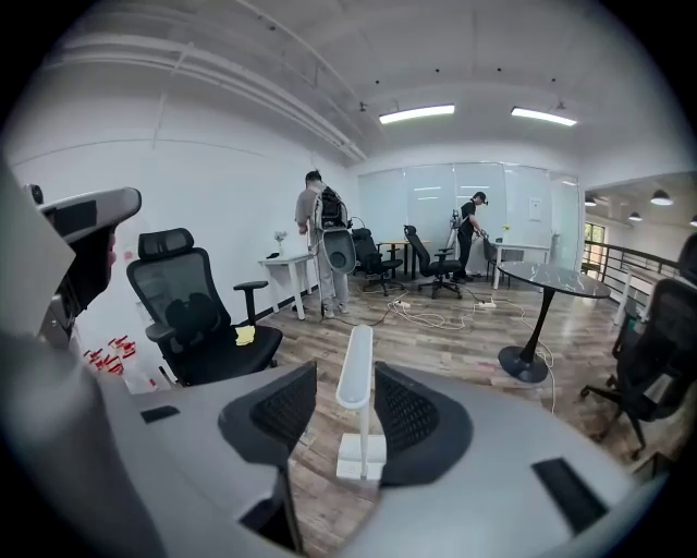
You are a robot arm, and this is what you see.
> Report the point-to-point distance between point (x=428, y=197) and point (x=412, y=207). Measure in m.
About 0.40 m.
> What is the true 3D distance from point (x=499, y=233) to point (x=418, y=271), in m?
About 1.89 m.
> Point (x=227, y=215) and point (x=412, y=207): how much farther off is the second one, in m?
About 1.77 m.
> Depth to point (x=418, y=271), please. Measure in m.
About 3.36 m.
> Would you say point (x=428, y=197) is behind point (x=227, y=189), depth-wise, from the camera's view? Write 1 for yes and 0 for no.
1
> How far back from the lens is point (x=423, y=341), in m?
About 1.30 m.
